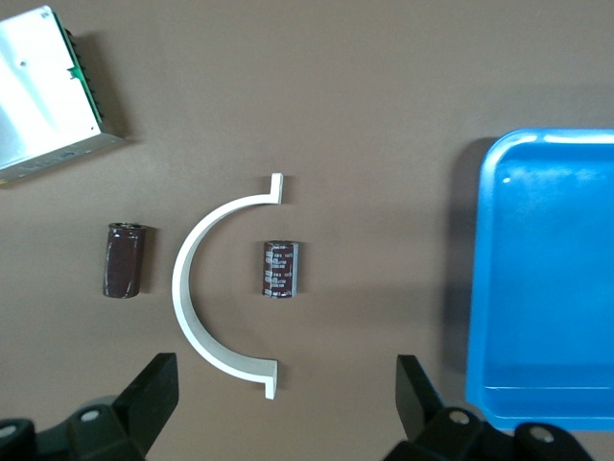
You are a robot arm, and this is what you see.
Prompt: Should a planner that only sees the left half of the picture be able to grasp the metal box located at (43, 91)?
Response: yes

Prompt: Is the metal box located at (43, 91)'s pixel x-coordinate greater than half the image width?
Response: no

